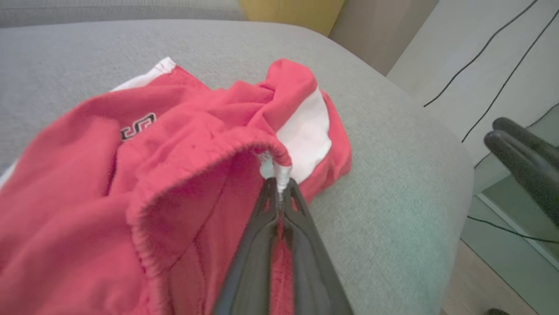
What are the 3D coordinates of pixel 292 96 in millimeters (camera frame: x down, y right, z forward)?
(-49, 9, 149)

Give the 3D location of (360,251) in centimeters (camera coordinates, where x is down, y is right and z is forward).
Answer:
(6.7, 6.4, 16.9)

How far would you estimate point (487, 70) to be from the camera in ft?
2.29

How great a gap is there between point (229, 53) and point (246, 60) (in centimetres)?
2.2

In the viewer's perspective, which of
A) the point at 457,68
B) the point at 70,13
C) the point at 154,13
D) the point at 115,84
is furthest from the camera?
the point at 457,68

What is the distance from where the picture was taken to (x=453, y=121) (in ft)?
2.69

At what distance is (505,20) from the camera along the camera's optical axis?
62.5 cm

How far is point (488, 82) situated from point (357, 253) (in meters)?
0.93

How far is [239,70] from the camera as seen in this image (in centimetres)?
25.4

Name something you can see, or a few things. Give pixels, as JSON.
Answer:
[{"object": "waistband", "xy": [205, 153]}]

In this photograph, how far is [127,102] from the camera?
152 mm

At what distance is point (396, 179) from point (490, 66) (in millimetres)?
818

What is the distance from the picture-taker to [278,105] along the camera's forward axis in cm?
14.2

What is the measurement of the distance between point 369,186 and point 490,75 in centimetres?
86.4

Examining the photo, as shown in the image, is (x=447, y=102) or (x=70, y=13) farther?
(x=447, y=102)

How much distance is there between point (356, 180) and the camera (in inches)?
8.40

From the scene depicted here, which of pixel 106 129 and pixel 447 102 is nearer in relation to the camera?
pixel 106 129

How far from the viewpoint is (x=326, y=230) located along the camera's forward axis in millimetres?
165
